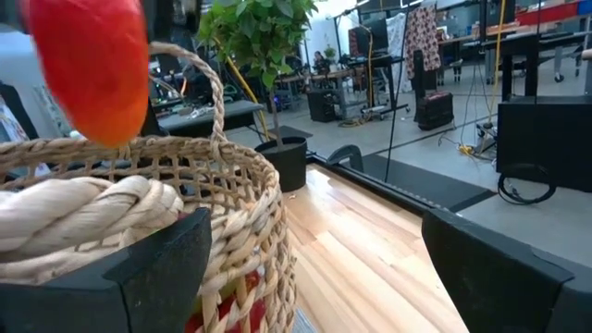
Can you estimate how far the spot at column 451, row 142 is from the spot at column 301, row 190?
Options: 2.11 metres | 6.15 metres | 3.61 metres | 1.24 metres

3.61 metres

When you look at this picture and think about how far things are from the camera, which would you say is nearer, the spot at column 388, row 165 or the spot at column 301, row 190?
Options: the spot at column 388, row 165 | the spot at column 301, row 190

the spot at column 301, row 190

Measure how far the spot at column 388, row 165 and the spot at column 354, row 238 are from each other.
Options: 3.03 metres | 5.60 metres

3.03 metres

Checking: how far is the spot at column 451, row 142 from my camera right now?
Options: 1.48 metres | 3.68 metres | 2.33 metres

3.68 metres

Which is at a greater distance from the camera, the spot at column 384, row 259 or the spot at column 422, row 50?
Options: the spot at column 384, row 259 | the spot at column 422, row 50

the spot at column 422, row 50

